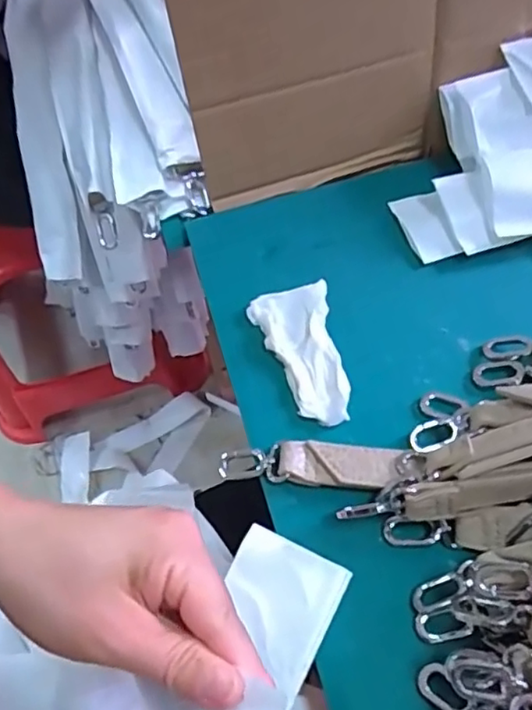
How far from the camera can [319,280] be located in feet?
1.309

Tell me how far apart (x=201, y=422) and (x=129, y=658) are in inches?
37.64

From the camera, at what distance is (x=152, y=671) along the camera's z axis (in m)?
0.220

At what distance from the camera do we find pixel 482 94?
0.418m

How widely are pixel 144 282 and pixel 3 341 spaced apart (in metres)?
0.929

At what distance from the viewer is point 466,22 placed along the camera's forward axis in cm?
41.4

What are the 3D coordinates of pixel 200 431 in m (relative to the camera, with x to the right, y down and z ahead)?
(-0.123, 0.145, 1.176)

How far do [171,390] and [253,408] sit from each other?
2.733 feet

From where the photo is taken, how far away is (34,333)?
139.6 centimetres

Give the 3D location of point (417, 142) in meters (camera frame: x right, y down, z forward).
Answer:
(0.111, -0.154, 0.466)

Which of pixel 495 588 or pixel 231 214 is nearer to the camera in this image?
pixel 495 588

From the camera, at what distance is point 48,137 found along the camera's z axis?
1.896ft

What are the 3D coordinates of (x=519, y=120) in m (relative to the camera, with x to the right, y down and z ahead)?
(0.166, -0.152, 0.415)

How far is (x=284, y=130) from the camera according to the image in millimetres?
433

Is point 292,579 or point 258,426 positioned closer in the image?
point 292,579

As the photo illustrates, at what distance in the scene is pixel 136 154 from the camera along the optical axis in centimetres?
46.2

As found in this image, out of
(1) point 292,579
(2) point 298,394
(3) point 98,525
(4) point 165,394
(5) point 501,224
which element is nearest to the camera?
(3) point 98,525

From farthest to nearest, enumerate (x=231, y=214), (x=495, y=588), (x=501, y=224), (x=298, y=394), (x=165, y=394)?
(x=165, y=394) → (x=231, y=214) → (x=501, y=224) → (x=298, y=394) → (x=495, y=588)

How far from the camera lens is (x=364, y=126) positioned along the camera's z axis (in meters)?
0.448

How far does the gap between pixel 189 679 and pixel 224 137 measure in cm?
32.9

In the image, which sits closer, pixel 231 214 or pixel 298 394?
pixel 298 394

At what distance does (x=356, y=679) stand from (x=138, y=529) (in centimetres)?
14.3

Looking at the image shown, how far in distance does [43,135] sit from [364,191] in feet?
1.001
